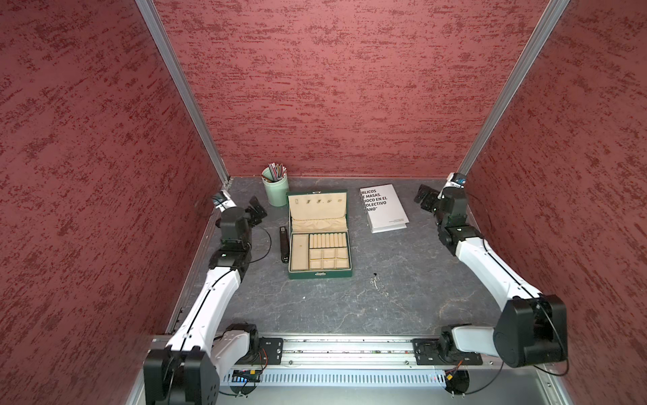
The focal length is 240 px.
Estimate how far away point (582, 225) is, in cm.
65.5
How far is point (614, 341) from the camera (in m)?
0.581
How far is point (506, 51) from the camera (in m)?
0.824
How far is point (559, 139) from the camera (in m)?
0.722
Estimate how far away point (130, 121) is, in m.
0.681
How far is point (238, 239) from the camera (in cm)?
59.6
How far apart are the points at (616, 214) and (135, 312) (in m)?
1.267
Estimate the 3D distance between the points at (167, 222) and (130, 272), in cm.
19.7
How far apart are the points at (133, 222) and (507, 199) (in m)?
1.261
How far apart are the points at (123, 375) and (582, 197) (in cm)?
133.2
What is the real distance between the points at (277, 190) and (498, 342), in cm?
85.8
